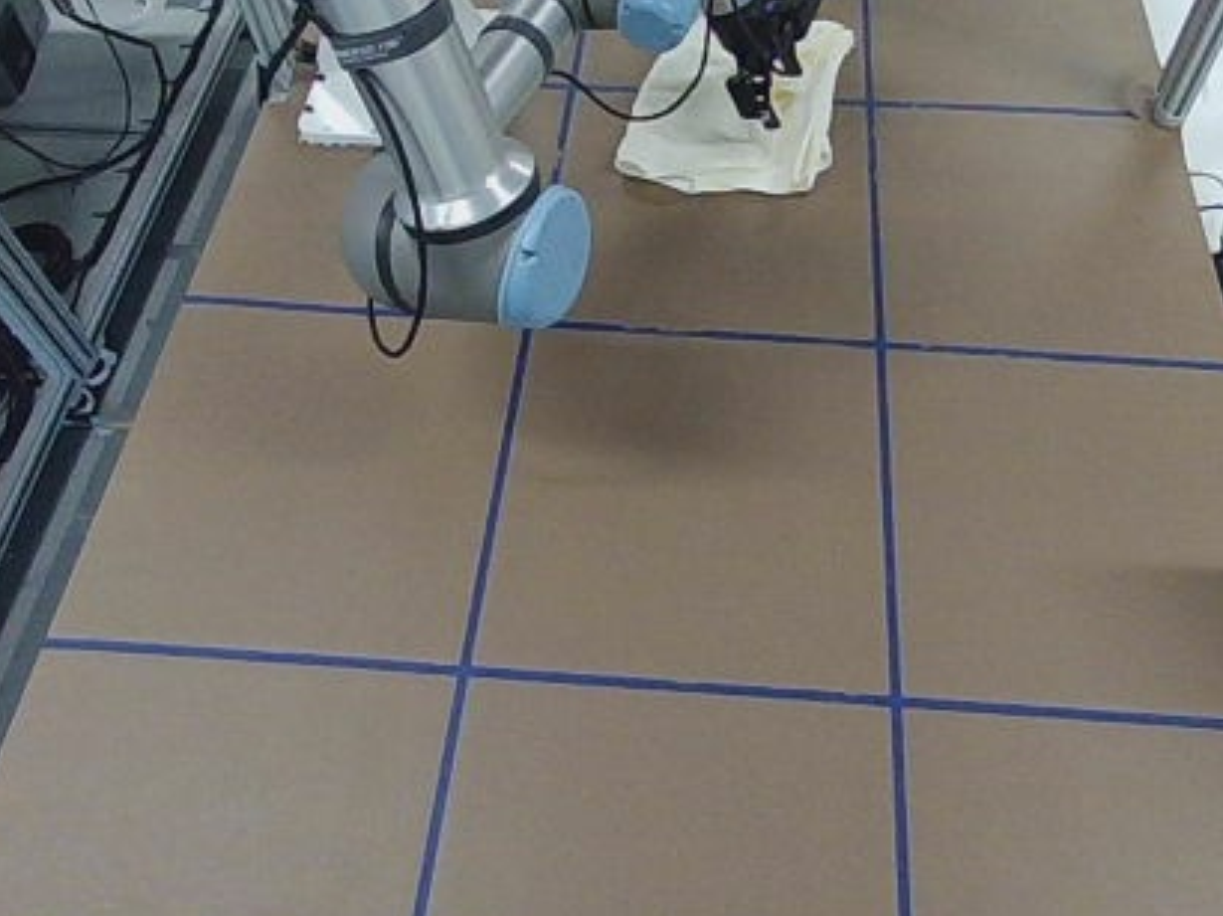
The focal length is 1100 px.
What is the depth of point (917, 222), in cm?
135.1
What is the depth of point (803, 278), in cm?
129.3
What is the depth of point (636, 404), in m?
1.19
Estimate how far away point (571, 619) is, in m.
1.05
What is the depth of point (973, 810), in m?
0.95
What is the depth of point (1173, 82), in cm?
138.2
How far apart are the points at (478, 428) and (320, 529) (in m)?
0.19
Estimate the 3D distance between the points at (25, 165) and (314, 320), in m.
1.59
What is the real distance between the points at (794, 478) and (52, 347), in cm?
155.2
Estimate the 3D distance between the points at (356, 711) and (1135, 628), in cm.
73.3
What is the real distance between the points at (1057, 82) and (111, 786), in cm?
136.9
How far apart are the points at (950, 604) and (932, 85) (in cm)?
75.5
